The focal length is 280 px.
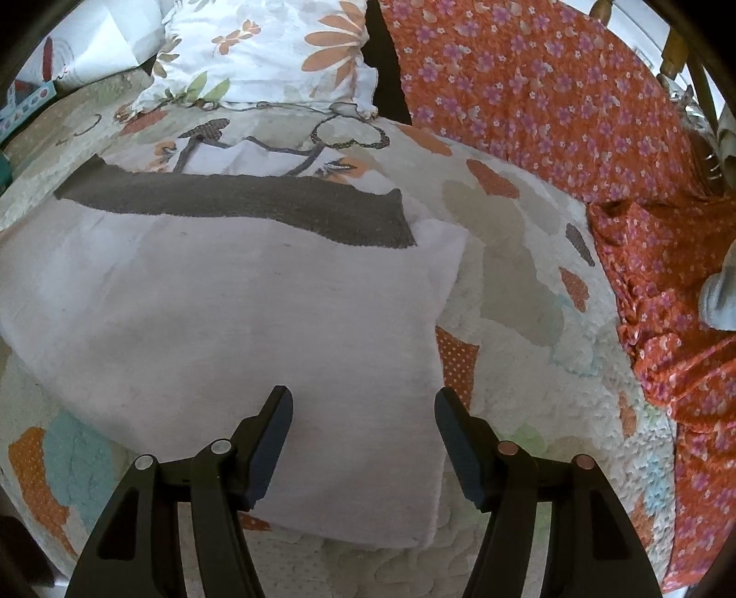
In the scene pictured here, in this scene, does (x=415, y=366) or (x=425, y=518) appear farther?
(x=415, y=366)

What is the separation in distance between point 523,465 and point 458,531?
0.337ft

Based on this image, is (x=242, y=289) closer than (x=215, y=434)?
No

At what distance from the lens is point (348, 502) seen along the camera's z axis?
112 mm

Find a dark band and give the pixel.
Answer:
(239, 203)

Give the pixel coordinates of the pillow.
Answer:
(276,51)

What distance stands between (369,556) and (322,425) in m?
0.08

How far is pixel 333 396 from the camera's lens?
13.5 cm

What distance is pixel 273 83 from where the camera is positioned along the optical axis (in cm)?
28.9

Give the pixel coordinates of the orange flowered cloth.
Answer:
(552,106)

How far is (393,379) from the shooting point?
14.4 cm

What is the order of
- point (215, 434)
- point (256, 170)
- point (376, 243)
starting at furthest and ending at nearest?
1. point (256, 170)
2. point (376, 243)
3. point (215, 434)

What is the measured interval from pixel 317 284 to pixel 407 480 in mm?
117

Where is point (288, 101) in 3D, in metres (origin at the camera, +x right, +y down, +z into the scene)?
(-0.110, -0.314, 0.314)

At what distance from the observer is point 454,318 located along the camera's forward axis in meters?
0.21

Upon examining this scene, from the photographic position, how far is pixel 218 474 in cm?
6.1

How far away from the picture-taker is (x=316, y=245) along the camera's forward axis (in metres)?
0.17

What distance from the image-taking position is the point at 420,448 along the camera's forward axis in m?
0.13

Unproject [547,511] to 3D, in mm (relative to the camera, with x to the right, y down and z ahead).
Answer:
(136, 144, 138)

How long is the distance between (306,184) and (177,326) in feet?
0.49
